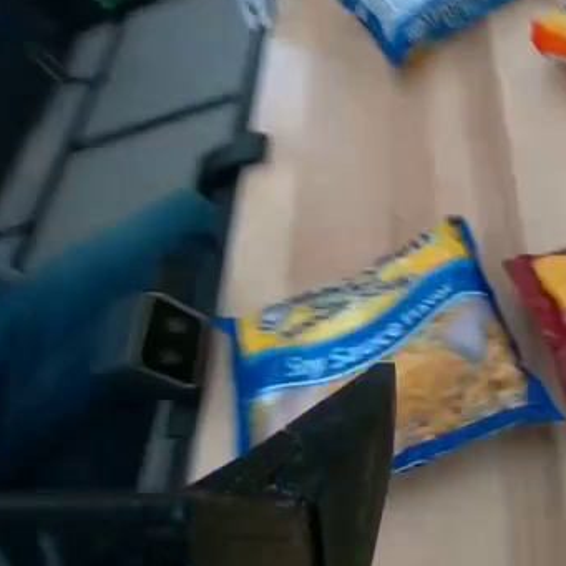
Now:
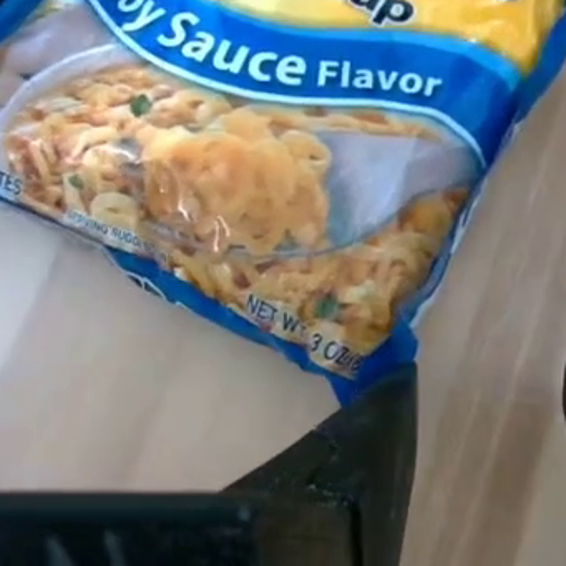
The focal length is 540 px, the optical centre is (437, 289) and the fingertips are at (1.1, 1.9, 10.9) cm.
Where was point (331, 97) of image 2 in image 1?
[420, 323]
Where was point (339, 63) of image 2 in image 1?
[408, 311]
